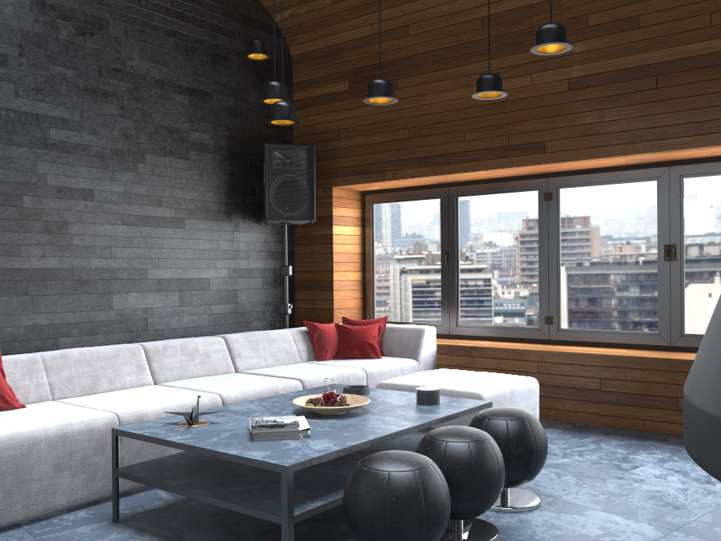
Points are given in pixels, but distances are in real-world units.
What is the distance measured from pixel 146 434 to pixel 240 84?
415 centimetres

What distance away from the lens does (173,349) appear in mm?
4762

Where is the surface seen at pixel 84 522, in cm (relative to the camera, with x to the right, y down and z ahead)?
(-127, 116, 326)

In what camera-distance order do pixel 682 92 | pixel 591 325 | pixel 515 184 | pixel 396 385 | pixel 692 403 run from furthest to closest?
pixel 515 184, pixel 591 325, pixel 682 92, pixel 396 385, pixel 692 403

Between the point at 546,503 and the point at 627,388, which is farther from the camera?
the point at 627,388

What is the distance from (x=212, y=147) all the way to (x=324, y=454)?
408cm

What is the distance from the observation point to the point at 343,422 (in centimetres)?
334

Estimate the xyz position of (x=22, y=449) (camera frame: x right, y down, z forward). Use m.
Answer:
(-1.52, 0.81, 3.20)

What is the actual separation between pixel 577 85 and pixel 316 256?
9.44 feet

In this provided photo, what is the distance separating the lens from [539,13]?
5.44 metres

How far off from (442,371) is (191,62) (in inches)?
133

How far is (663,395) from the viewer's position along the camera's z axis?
4878mm

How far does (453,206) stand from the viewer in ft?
21.1

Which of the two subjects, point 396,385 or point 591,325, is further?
point 591,325

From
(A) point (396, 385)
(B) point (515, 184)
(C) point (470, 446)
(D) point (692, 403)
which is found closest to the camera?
(D) point (692, 403)

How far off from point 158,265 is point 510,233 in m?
2.96

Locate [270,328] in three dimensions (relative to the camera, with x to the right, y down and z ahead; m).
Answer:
(-0.86, 0.56, 6.76)

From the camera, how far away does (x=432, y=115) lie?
603 cm

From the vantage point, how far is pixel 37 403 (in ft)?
12.7

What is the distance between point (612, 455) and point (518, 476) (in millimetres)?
1318

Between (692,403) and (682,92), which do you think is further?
(682,92)

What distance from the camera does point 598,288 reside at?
5632 millimetres

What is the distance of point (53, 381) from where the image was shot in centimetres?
405
